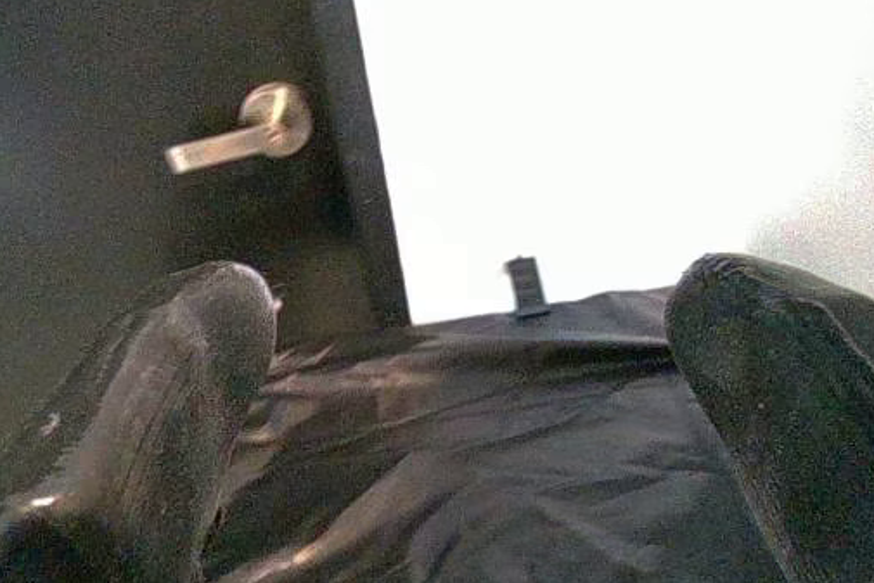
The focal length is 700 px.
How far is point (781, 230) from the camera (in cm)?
60.1
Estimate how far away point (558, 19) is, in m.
0.538
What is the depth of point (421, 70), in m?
0.549
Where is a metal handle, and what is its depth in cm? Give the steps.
Position in the image: (241, 142)
Edges: (172, 172), (307, 105)
Size in the image = √((307 - 172)² + (172 - 105)²) = 151 px
Real size ≈ 13.7 cm
Distance from the camera = focal length · real size / size in the image = 700 · 13.7 / 151 = 63.5 cm
